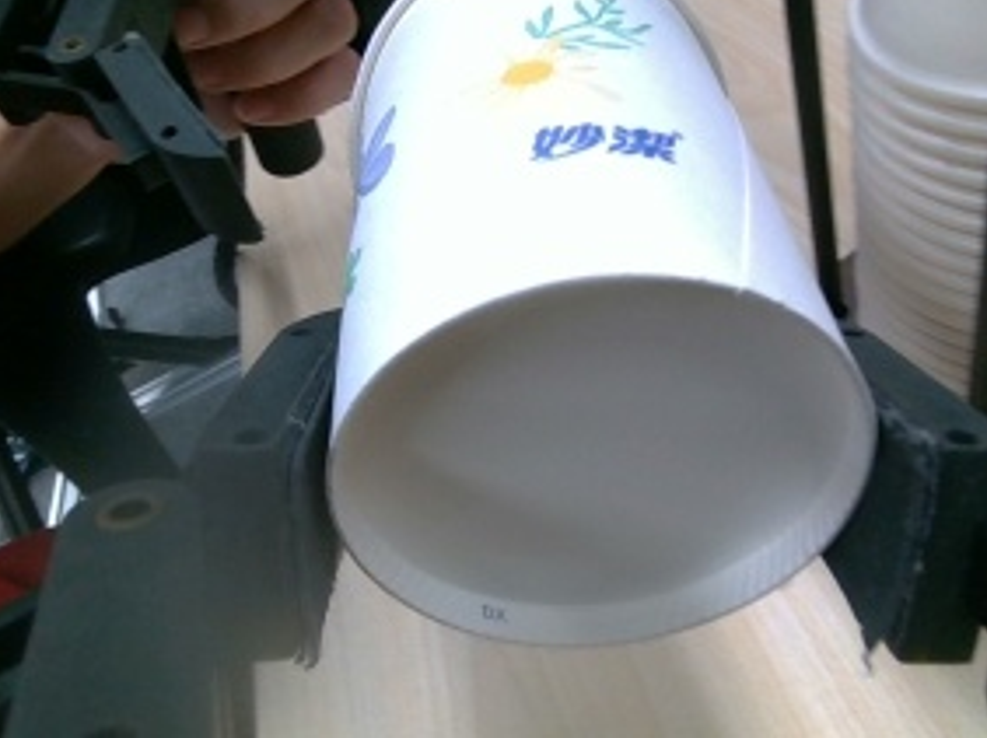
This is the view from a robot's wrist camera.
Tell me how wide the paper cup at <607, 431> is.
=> 41 millimeters.
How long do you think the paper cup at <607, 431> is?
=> 84 millimeters.
